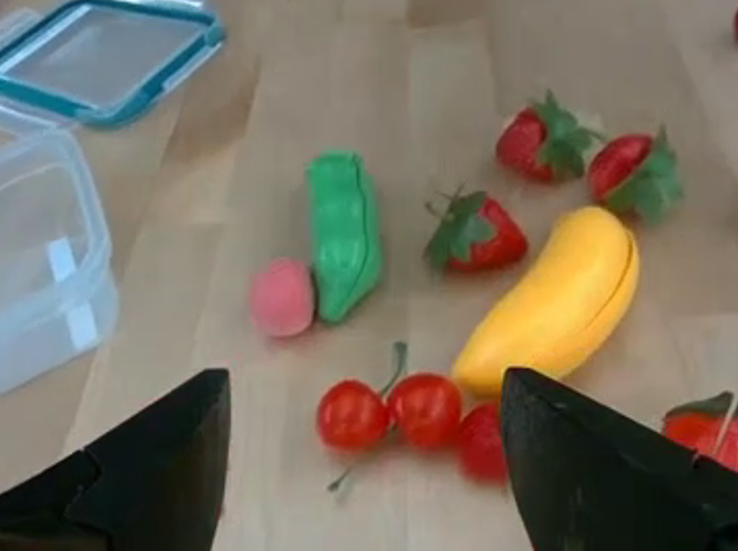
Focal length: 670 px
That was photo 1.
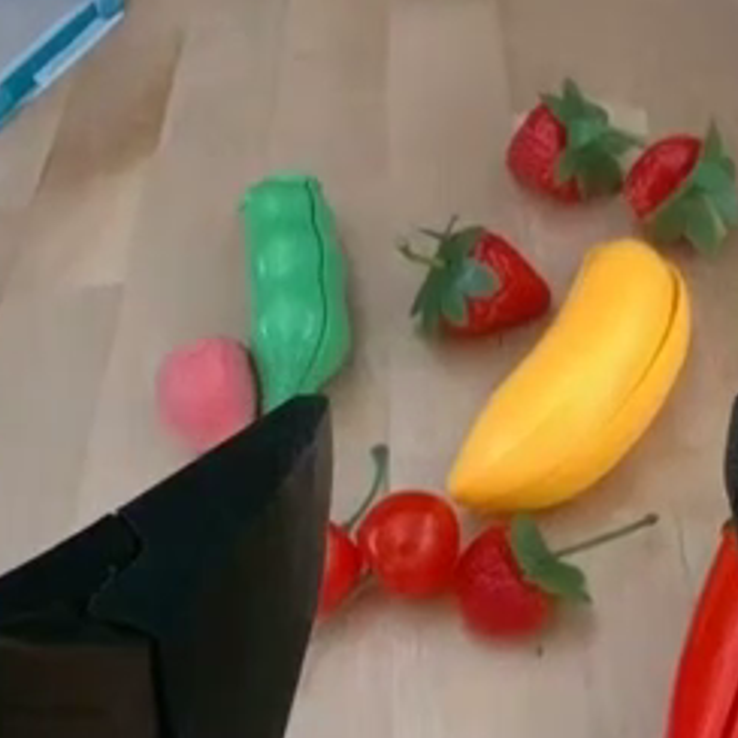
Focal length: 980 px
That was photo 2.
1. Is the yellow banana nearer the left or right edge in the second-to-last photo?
right
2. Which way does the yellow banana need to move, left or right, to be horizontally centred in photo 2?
left
